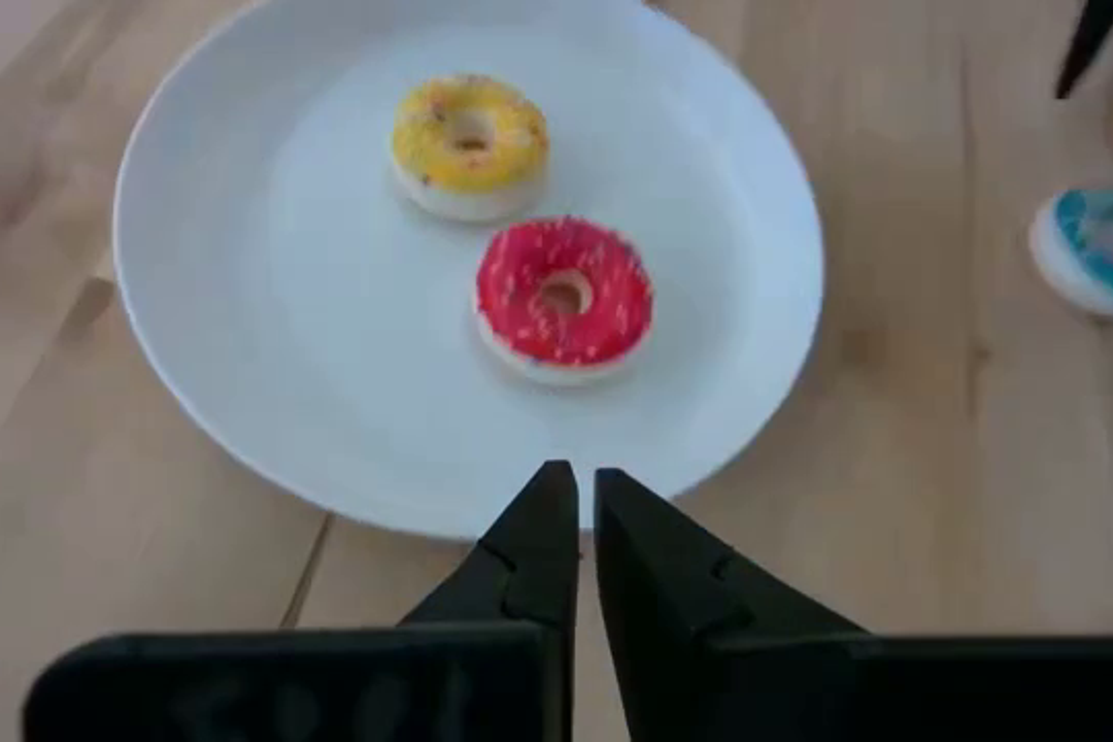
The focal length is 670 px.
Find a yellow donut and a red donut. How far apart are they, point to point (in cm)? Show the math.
Yellow donut: pixel (468, 132), depth ≈ 20.4 cm
Red donut: pixel (563, 291), depth ≈ 18.7 cm
Difference across the image ≈ 5.8 cm
Depth difference = 20.4 - 18.7 = 1.7 cm
Straight-line distance = sqrt(difference across the image^2 + depth difference^2) = sqrt(5.8^2 + 1.7^2) = 6.0 cm
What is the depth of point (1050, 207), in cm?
23.2
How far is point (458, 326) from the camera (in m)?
0.191
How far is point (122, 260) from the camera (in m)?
0.163
